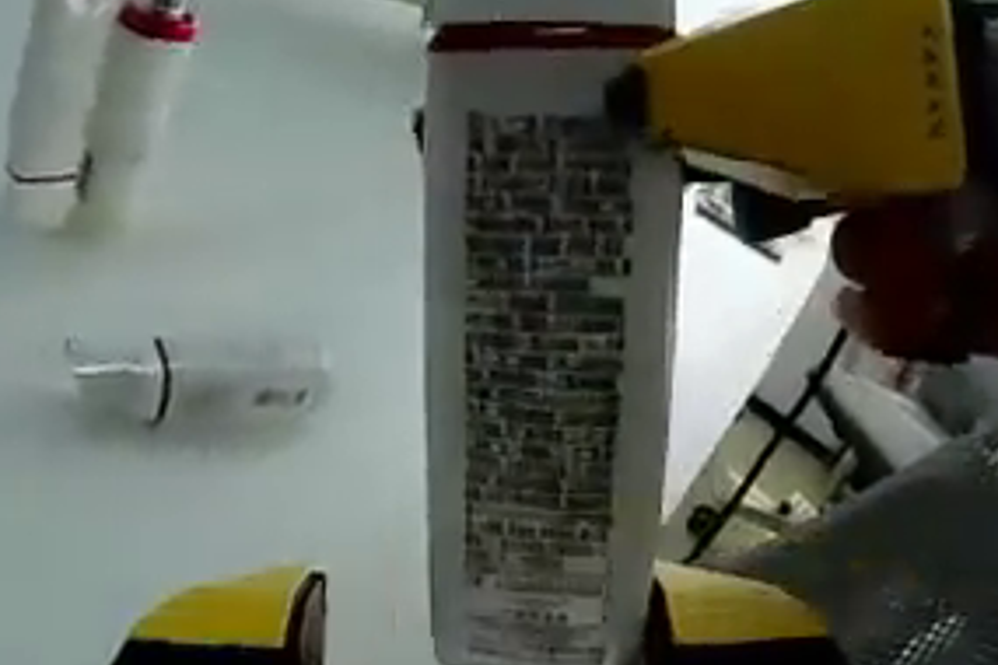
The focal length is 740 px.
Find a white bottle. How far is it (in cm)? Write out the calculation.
Pixel: (555, 222)
Edge pixels: (425, 201), (681, 201)
Span in the image = 681 - 425 = 256 px
Real span ≈ 2.7 cm
Depth = focal length · real span / span in the image = 740 · 2.7 / 256 = 7.8 cm
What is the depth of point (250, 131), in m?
0.604
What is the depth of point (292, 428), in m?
0.320
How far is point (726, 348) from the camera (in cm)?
64.4
